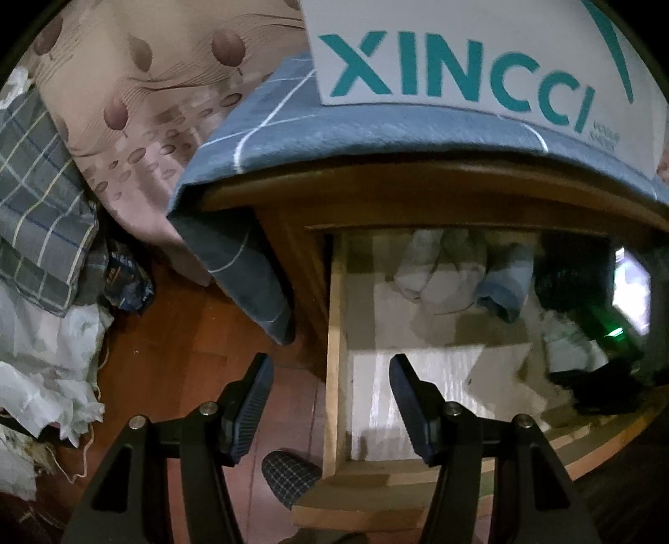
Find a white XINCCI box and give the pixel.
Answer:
(480, 63)

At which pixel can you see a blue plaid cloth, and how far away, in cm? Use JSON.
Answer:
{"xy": [335, 130], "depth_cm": 8.1}

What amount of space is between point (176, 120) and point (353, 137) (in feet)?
1.439

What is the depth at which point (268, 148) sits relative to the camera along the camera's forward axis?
0.277 feet

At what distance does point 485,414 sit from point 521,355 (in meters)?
0.082

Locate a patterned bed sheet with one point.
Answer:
[138,96]

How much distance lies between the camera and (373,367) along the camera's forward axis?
25.7 centimetres

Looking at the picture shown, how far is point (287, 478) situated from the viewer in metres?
0.353

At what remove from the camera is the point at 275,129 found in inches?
3.61

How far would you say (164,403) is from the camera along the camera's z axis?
20.21 inches

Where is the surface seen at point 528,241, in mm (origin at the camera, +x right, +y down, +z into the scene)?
(295, -70, 295)

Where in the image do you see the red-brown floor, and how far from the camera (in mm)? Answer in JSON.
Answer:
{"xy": [176, 356], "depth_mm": 578}

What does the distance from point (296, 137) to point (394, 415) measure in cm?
24.5

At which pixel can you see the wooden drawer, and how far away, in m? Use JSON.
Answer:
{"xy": [335, 368], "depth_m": 0.197}

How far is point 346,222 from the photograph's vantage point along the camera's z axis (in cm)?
17.0

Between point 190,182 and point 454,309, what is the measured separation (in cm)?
27.7

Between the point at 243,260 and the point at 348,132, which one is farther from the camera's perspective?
the point at 243,260

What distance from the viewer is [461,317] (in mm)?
266

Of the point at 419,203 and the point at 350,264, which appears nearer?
the point at 419,203

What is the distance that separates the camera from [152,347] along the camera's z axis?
0.602 meters

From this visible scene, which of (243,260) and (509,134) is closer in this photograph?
(509,134)

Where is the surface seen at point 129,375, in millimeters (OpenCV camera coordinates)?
(-606, 261, 567)
